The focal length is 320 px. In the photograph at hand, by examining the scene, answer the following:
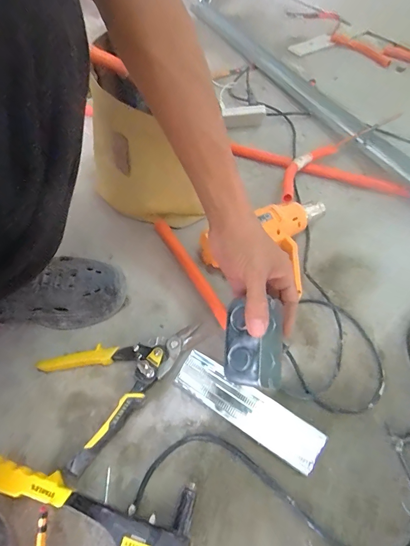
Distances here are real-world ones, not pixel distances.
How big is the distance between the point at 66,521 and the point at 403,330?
529 millimetres

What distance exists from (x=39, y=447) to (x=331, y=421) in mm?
381

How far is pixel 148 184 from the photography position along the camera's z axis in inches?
21.15

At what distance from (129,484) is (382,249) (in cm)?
61.6

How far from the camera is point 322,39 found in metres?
1.145

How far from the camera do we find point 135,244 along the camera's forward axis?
600 mm

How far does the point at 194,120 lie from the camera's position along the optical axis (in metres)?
0.311

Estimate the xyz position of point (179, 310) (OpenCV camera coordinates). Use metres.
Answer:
(-0.041, 0.060, 0.519)

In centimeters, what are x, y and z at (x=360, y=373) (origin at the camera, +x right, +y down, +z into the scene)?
(22.6, 14.6, 47.2)

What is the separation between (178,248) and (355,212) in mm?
399

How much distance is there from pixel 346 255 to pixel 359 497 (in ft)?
1.234

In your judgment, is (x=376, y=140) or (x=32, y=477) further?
(x=376, y=140)

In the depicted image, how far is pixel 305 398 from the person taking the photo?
44.8 cm

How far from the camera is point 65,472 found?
389 mm

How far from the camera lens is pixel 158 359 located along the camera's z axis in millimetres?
452

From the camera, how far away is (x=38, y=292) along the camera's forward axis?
1.548ft

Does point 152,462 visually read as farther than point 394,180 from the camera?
No

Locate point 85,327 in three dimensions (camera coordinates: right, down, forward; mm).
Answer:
(-188, 85, 503)

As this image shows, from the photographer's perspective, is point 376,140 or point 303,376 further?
point 376,140

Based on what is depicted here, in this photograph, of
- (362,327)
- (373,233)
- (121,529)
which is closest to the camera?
(121,529)

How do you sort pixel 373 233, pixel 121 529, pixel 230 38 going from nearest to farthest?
pixel 121 529 < pixel 373 233 < pixel 230 38

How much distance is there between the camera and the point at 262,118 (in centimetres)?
81.2

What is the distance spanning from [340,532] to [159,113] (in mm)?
505
